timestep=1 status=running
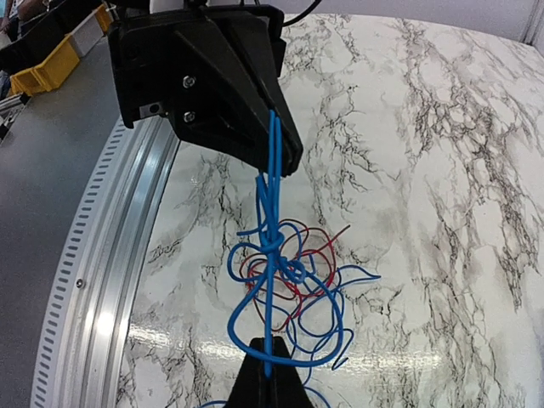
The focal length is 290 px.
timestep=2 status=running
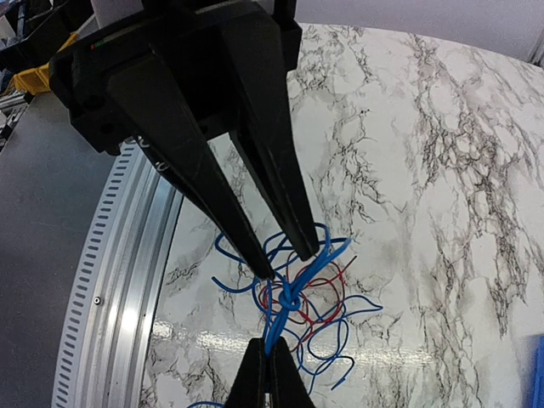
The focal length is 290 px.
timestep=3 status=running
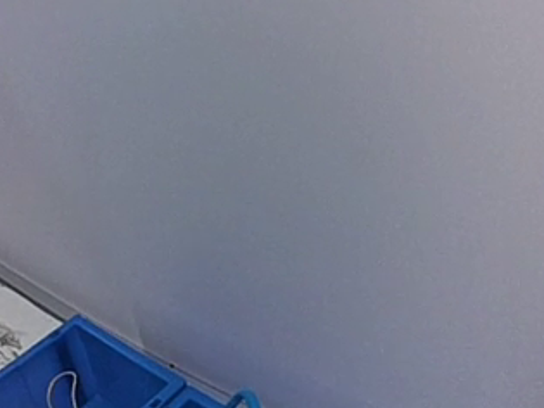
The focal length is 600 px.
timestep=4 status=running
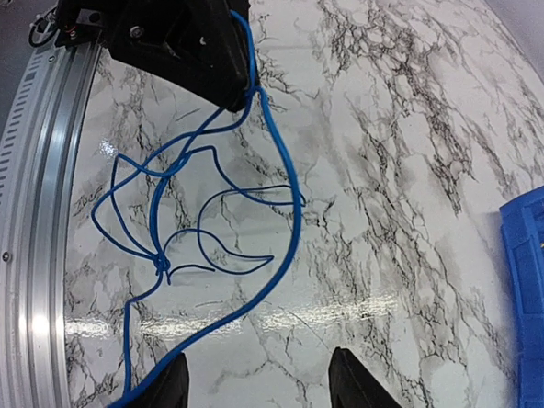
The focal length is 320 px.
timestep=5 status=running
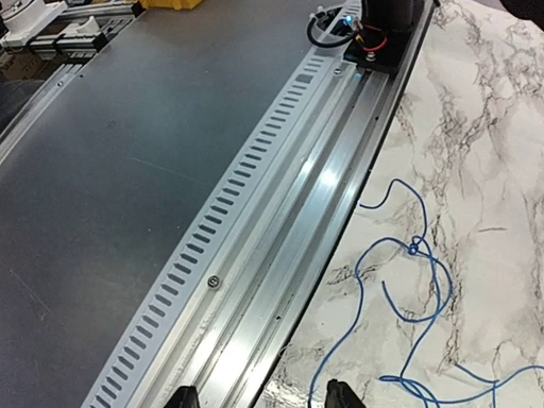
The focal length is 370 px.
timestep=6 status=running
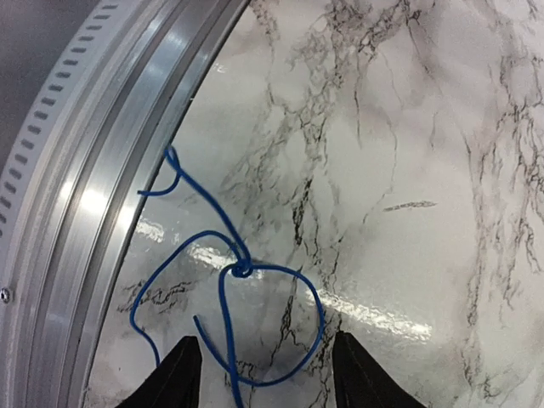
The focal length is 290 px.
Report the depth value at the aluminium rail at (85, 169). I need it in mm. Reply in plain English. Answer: 145 millimeters from the camera.
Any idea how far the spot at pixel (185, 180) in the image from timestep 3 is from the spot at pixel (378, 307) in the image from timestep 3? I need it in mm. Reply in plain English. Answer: ~195 millimeters
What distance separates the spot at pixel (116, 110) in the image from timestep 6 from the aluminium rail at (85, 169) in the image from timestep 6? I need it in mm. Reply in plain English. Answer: It's about 39 millimeters.
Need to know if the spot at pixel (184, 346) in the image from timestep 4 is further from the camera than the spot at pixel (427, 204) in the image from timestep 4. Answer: No.
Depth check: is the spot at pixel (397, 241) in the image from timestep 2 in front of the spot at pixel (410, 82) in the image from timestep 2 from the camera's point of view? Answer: Yes.
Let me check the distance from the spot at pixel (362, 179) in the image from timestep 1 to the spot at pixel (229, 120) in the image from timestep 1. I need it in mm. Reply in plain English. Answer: Close to 196 millimeters.
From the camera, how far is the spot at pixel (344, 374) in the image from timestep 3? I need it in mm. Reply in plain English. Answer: Looks like 516 millimeters.
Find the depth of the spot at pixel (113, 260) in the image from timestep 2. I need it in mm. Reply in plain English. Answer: 318 millimeters from the camera.
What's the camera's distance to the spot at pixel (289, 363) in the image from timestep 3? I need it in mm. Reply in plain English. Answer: 551 millimeters.
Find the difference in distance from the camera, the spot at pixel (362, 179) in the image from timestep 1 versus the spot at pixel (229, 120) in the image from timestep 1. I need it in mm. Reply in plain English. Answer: 153 millimeters more distance.
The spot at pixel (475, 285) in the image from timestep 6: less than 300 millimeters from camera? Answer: Yes.
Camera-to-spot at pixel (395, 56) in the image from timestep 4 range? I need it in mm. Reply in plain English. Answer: It's about 362 millimeters away.
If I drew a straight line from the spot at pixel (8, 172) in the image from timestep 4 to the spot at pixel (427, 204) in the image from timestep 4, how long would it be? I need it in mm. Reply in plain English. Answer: I'd say 457 millimeters.
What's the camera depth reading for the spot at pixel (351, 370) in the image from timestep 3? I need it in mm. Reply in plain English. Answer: 507 millimeters from the camera.
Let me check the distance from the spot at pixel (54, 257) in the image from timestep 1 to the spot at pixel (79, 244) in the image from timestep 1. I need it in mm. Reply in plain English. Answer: Straight line: 47 millimeters.
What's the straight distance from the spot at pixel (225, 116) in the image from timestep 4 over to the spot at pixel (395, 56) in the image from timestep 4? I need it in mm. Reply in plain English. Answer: approx 238 millimeters
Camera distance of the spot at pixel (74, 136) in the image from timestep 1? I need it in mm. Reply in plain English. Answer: Roughly 410 millimeters from the viewpoint.
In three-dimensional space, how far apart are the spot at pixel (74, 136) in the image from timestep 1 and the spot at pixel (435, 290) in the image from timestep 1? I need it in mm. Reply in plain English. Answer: Best guess: 541 millimeters.
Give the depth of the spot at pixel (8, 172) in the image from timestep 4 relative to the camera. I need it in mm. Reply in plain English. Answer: Roughly 275 millimeters.
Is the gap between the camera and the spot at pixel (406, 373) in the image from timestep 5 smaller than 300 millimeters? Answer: Yes.
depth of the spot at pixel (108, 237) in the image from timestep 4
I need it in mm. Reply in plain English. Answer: Looks like 257 millimeters.
